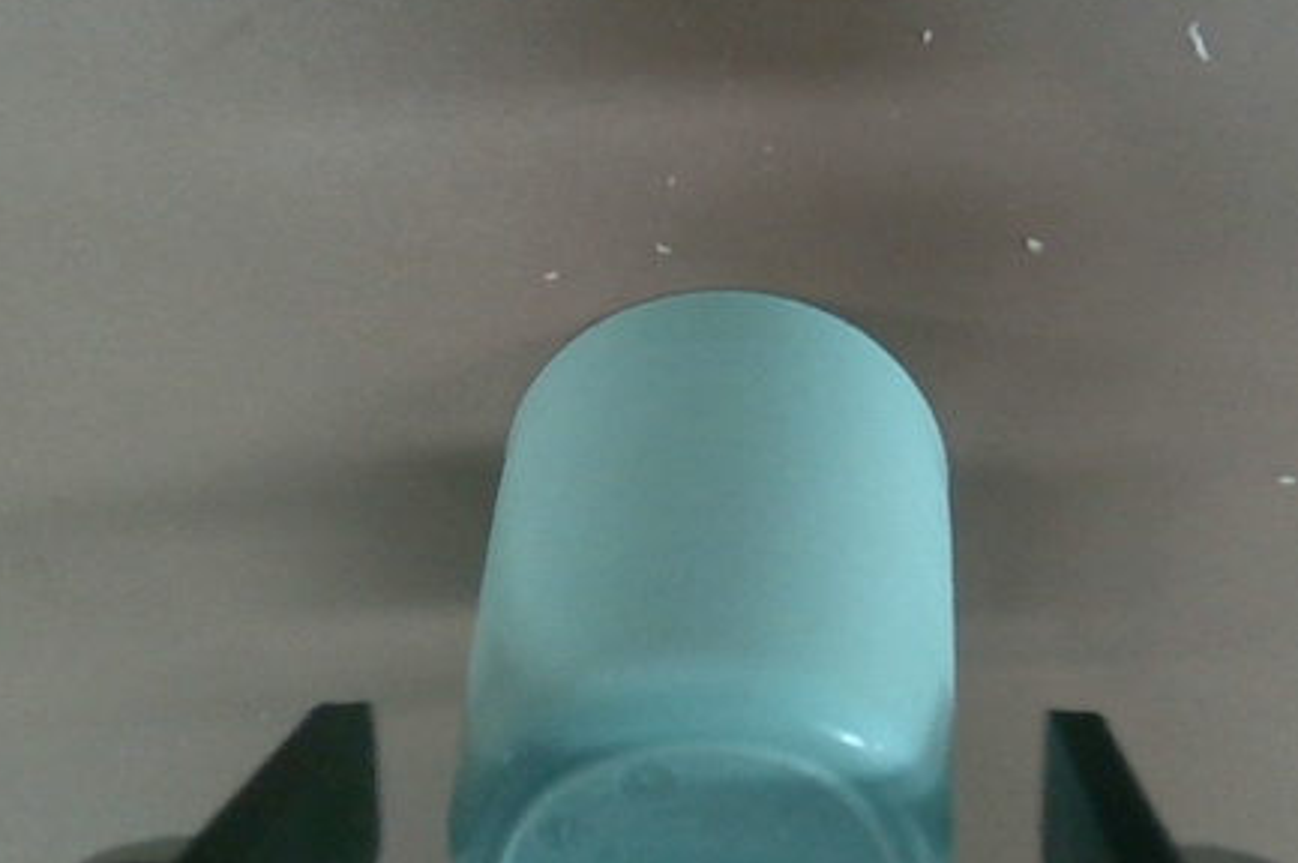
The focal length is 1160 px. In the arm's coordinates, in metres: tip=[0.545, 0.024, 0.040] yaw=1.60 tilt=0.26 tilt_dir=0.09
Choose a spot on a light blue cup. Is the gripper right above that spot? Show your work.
Light blue cup: pixel (702, 801)
Going straight down, the gripper lands at: (722, 741)
Offset right in the picture ≈ 0.001 m
Offset up in the picture ≈ 0.025 m (measured in the arm's xy plane; from this camera angle, the point appears below the landing spot)
Picture right, in the arm's axes = (cos(yaw), sin(yaw)) = (cos(1.60), sin(1.60)) = (-0.029, 1.000)
Picture up, in the arm's axes = (-sin(yaw), cos(yaw)) = (-1.000, -0.029)
Move = offset right × picture right + offset up × picture up = 0.001 × (-0.029, 1.000) + 0.025 × (-1.000, -0.029) = (-0.025, 0.000) m
Goal = tip + move = (0.545, 0.024) + (-0.025, 0.000) = (0.520, 0.024) m
Length of the move = √((-0.025)² + 0.000²) = 0.025 m
Lined up (within 0.02 m)? 0.025 ≥ 0.02, so no
